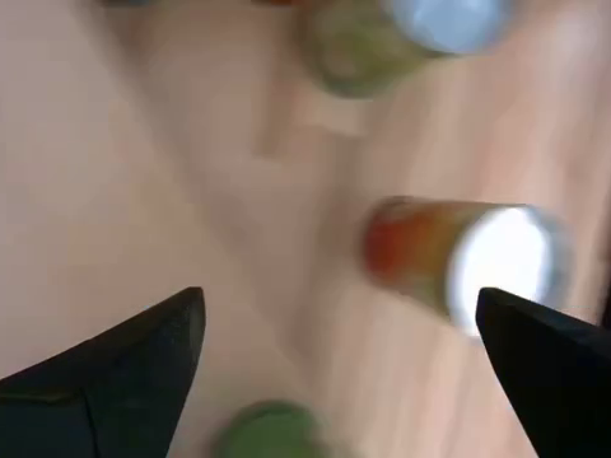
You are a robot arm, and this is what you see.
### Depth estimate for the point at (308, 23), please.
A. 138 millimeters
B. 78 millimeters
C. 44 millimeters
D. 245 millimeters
D

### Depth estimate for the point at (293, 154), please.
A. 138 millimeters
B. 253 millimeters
B

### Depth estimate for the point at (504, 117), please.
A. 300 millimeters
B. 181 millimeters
A

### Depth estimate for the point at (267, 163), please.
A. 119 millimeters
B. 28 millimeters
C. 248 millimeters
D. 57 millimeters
C

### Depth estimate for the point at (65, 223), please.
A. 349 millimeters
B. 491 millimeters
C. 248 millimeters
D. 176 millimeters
D

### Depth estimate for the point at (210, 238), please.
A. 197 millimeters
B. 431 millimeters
A

